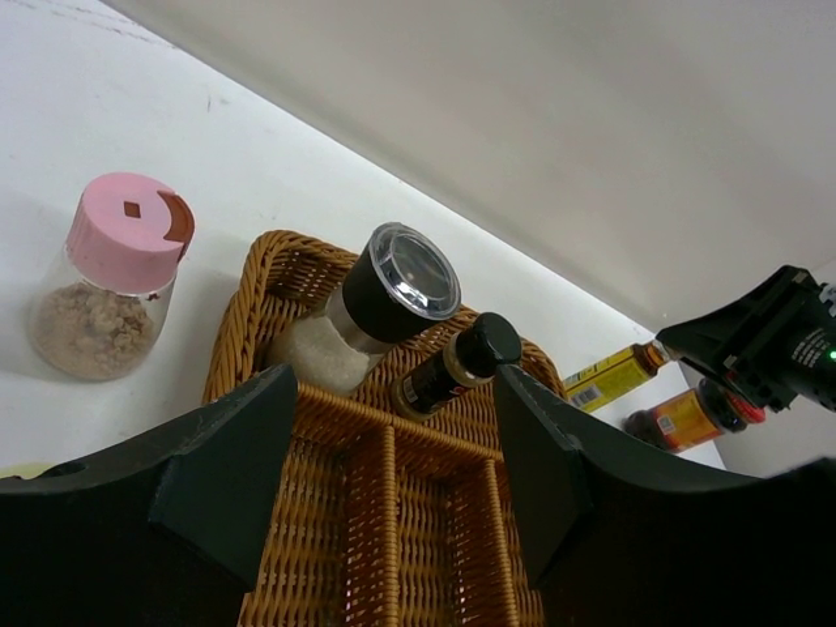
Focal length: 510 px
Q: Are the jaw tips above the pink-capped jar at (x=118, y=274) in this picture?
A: No.
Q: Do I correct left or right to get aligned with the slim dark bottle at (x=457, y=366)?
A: Right.
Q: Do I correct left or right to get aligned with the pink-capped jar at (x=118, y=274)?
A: Left.
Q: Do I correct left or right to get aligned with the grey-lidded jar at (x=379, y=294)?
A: Left.
